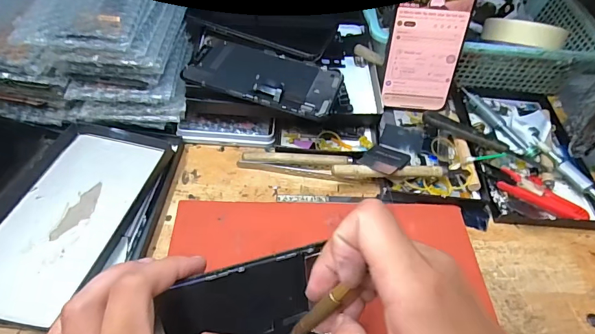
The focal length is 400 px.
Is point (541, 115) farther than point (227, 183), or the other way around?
point (541, 115)

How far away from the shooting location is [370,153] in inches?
14.70

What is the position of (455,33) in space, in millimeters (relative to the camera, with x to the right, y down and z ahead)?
(158, -132, 394)

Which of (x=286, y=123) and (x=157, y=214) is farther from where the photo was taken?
(x=286, y=123)

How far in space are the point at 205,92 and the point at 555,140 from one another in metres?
0.37

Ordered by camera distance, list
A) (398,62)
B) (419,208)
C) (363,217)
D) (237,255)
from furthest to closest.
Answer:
1. (398,62)
2. (419,208)
3. (237,255)
4. (363,217)

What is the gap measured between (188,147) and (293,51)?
0.468 ft

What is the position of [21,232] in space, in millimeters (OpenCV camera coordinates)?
(-211, 50, 303)

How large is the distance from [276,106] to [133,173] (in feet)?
0.44

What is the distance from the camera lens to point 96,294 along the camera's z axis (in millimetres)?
203

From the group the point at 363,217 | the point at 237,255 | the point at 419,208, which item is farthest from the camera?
the point at 419,208

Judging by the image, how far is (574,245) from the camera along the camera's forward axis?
351mm

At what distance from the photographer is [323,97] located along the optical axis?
36.4cm

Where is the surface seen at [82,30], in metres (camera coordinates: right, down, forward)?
(-0.167, -0.106, 0.308)

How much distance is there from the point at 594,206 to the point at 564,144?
0.08 m

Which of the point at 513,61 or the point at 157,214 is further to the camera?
the point at 513,61

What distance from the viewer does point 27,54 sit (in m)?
0.33

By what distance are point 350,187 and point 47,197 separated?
262 millimetres

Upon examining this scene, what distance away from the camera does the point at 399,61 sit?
0.41 m

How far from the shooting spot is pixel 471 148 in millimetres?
407

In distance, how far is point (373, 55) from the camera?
0.44m

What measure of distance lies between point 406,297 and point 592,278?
0.26m

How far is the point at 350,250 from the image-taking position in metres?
0.20
